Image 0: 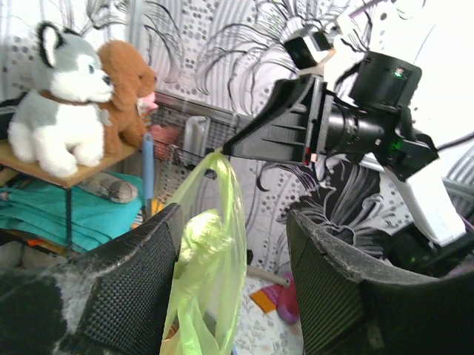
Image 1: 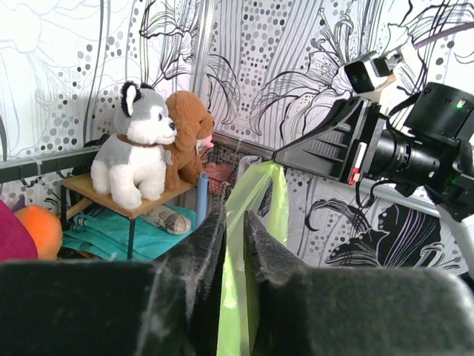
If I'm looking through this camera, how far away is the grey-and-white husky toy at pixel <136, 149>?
55.7 cm.
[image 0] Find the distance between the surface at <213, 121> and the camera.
84.9 cm.
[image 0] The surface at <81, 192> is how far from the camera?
64.4 cm.
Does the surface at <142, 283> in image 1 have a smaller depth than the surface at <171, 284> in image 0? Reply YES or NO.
YES.
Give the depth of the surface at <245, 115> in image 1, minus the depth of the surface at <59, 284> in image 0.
86.9 cm.
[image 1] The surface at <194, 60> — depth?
90.7 cm.
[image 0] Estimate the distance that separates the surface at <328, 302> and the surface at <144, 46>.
94.3 cm.
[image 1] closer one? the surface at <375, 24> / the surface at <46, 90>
The surface at <46, 90>.
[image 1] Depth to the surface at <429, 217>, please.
74.4 cm.
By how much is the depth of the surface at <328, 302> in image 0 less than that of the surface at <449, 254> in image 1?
66.5 cm.
